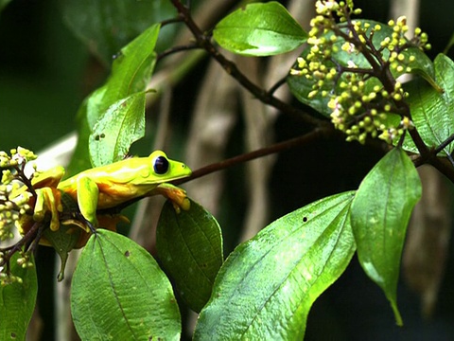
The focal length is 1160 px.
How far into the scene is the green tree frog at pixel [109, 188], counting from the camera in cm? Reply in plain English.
Approximately 39.9 centimeters.
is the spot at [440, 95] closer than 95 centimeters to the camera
Yes.
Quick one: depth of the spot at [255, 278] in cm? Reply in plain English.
Estimated at 37.9 centimeters.
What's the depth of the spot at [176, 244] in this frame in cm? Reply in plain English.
The camera is 41.0 centimeters from the spot at [176, 244].
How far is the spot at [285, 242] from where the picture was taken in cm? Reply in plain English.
Roughly 38.1 centimeters.
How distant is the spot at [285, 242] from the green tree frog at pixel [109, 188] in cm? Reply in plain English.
approx 6.5 centimeters
